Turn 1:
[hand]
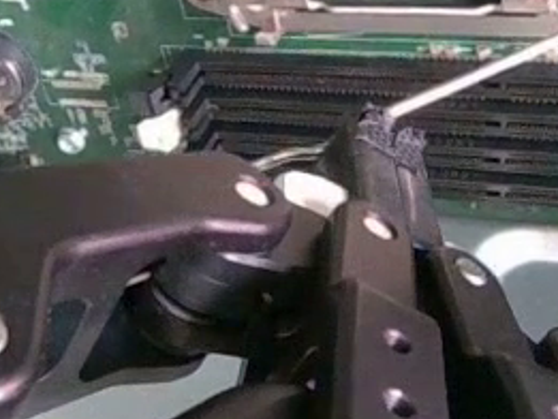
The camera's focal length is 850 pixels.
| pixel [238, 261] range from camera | 10.9cm. |
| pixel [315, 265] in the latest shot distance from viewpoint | 11.6cm. |
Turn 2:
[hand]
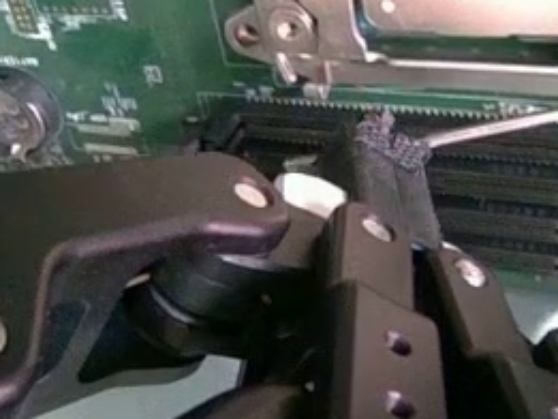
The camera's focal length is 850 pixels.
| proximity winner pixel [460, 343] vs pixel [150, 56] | Pixel [460, 343]. |
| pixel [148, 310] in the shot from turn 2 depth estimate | 11.1cm. |
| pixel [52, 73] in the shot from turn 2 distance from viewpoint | 20.0cm. |
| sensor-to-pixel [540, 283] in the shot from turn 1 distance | 20.3cm. |
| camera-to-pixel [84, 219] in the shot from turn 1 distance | 9.5cm. |
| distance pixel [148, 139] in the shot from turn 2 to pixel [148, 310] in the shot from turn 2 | 9.8cm. |
